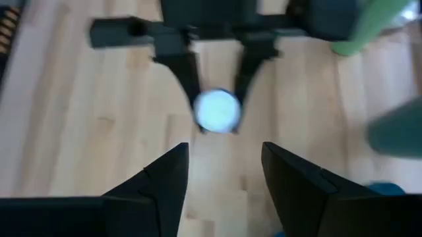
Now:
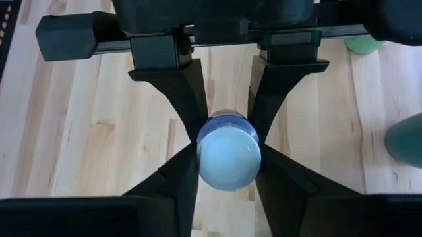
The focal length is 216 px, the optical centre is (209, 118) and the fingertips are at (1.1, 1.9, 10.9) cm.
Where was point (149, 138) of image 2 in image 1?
[147, 132]
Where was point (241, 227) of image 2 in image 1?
[233, 215]
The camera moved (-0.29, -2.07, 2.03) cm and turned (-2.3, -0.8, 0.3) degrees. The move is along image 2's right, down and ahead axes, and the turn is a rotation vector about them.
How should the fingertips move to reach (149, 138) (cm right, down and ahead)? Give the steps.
Match in image 1: (147, 132)
Lens distortion: small
With the camera's turn undone = (147, 132) rotated by (2.3, 0.8, -0.3) degrees = (150, 124)
Parallax in y = 124 - 138 = -14 px
Pixels from centre = 124 - 118 = 6 px
Depth = (focal length * move down - pixels from centre * move ahead) / parallax = (216 * (-2.07) - 6 * 2.03) / (-14) = (-447.12 - 12.18) / (-14) = -459.3 / (-14) = 32.8 cm
Right of the camera = (x - centre x) * depth / focal length = (149 - 209) * 32.8 / 216 = -9.1 cm
Down from the camera = (y - centre y) * depth / focal length = (138 - 118) * 32.8 / 216 = 3.0 cm
Offset = (right, down, depth) - fingertips = (-9.1, 3.0, 32.8) - (1.1, 1.9, 10.9) = (-10.2, 1.1, 21.9) cm
Between the fingers? no
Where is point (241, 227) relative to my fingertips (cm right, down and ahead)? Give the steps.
Match in image 1: (233, 215)
Lens distortion: small
With the camera's turn undone = (233, 215) rotated by (2.3, 0.8, -0.3) degrees = (236, 205)
Parallax in y = 205 - 227 = -22 px
Pixels from centre = 205 - 118 = 87 px
Depth = (focal length * move down - pixels from centre * move ahead) / parallax = (216 * (-2.07) - 87 * 2.03) / (-22) = (-447.12 - 176.61) / (-22) = -623.73 / (-22) = 28.4 cm
Right of the camera ~ 4.1 cm
Down from the camera ~ 14.5 cm
Offset = (right, down, depth) - fingertips = (4.1, 14.5, 28.4) - (1.1, 1.9, 10.9) = (3.0, 12.6, 17.5) cm
Between the fingers? no
